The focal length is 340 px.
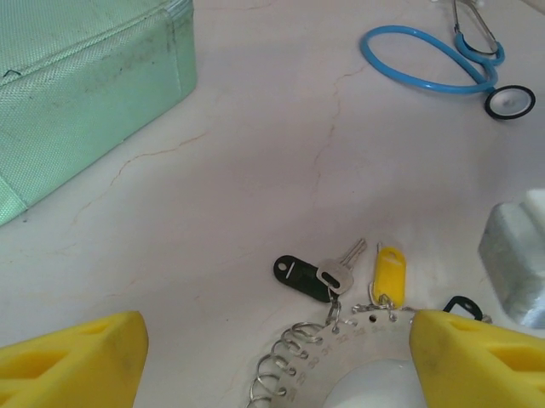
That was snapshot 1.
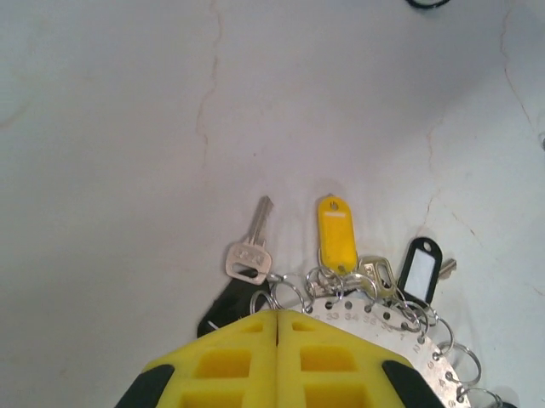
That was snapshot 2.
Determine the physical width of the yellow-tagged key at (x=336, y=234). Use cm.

2.3 cm.

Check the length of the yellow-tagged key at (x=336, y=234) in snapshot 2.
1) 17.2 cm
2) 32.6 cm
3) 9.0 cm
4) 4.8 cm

4)

